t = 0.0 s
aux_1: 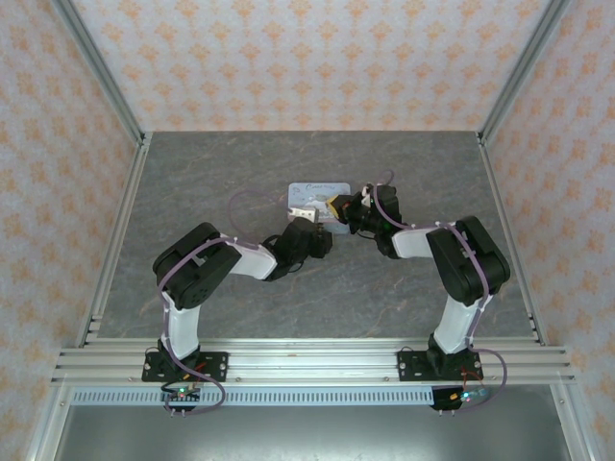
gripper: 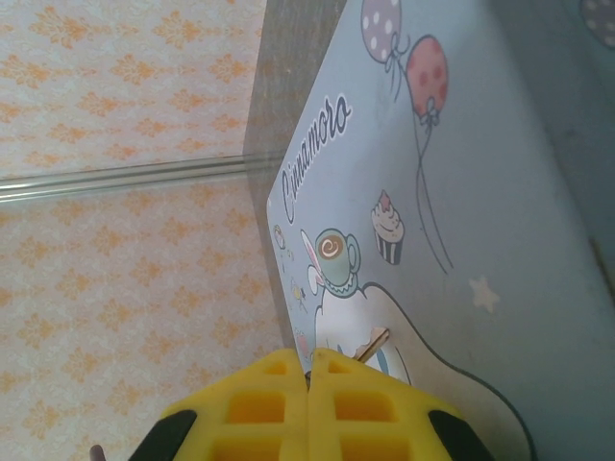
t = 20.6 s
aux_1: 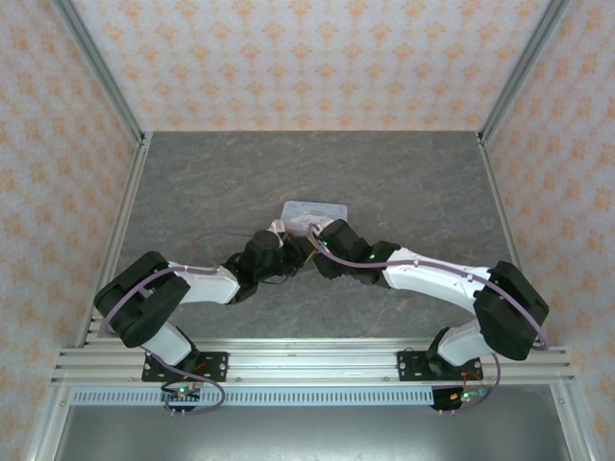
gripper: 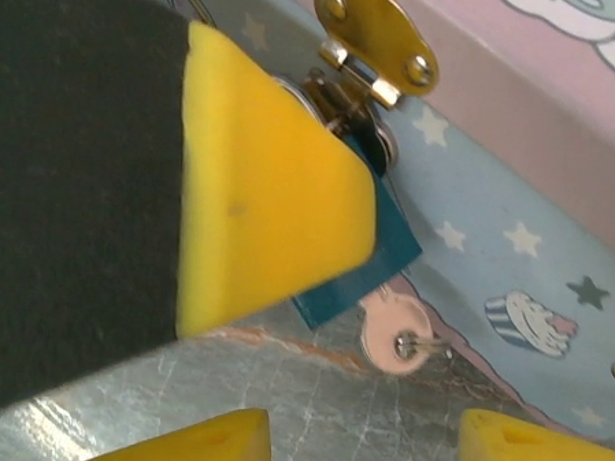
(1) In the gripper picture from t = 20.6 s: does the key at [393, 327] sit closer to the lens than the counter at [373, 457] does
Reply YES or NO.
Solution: YES.
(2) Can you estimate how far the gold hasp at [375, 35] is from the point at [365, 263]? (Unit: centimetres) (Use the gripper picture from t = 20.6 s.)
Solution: Somewhere around 3.5 centimetres.
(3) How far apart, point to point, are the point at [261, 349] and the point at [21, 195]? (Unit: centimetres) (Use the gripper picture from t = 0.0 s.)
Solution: approx 52.5 centimetres
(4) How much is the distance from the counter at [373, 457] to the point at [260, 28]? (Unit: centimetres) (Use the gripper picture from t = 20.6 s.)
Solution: Around 13.2 centimetres.
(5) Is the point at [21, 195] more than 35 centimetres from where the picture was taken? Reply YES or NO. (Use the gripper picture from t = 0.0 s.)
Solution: YES.
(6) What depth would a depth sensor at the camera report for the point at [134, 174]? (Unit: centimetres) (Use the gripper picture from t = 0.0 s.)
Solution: About 73.7 centimetres from the camera.
